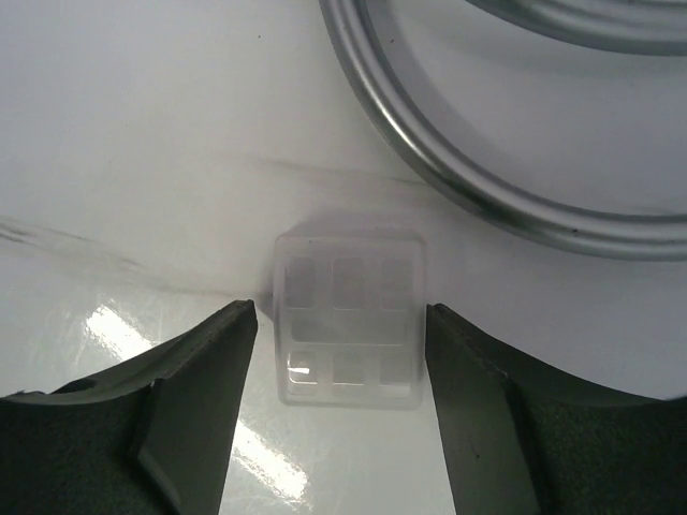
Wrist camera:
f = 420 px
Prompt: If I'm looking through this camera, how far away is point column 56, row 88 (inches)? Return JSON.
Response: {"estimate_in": 5.9}

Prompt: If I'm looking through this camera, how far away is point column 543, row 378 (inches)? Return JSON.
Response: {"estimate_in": 3.2}

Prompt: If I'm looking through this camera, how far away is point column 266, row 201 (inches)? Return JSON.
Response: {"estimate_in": 5.8}

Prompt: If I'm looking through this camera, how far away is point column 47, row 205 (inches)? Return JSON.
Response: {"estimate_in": 6.1}

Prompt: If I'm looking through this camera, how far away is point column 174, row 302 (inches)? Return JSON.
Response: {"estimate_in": 6.2}

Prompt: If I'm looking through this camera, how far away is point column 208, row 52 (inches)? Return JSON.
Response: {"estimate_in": 5.6}

